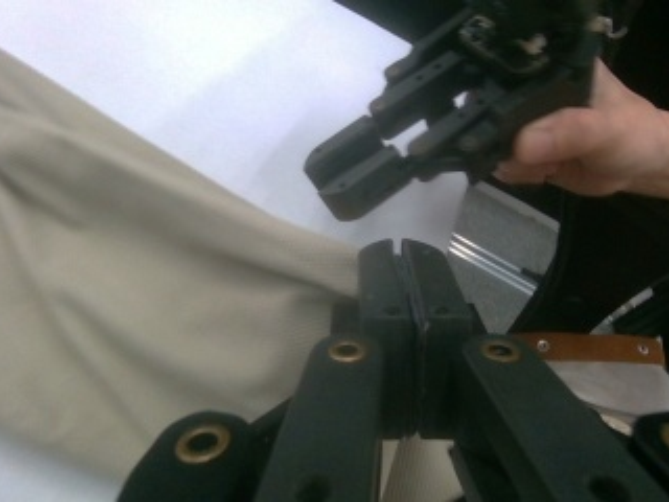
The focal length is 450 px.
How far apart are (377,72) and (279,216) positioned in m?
0.216

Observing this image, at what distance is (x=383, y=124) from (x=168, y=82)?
0.472ft

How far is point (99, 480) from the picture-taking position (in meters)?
0.153

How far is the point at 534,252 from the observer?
1.421 metres

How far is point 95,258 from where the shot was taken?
0.655 feet

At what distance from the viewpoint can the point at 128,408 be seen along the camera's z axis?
16.9 cm

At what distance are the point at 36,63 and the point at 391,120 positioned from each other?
0.193m

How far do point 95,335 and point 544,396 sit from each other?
0.172 m

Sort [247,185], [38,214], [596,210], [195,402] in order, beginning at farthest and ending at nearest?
[596,210], [247,185], [38,214], [195,402]

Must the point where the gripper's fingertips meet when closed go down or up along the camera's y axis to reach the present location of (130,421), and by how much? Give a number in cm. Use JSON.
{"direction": "down", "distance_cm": 5.5}

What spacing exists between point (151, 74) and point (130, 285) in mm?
151

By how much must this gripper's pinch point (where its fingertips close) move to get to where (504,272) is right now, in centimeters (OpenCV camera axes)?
(48.5, 5.8, 119.3)

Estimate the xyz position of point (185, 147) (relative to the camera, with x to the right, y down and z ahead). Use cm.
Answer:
(-8.1, -5.7, 25.0)

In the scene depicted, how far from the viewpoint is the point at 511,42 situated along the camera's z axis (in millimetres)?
196

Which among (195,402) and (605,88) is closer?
(195,402)

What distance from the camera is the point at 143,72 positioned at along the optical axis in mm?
277

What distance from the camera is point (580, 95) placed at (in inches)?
7.85

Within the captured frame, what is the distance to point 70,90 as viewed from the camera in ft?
0.797

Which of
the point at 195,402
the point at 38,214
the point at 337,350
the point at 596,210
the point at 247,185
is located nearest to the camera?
the point at 337,350

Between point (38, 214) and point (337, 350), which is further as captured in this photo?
point (38, 214)

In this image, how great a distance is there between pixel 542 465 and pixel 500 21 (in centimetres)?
19.9

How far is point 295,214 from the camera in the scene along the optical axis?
0.250m

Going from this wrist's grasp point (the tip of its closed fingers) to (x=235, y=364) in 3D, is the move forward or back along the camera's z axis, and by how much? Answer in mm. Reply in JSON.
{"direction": "forward", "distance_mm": 68}

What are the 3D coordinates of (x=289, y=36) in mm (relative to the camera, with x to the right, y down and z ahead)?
(-37, -178, 377)

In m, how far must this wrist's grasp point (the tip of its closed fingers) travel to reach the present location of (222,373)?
0.097

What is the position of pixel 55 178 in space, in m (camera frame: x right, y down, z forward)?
(-0.123, -0.032, 0.203)

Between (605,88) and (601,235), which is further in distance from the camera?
(601,235)
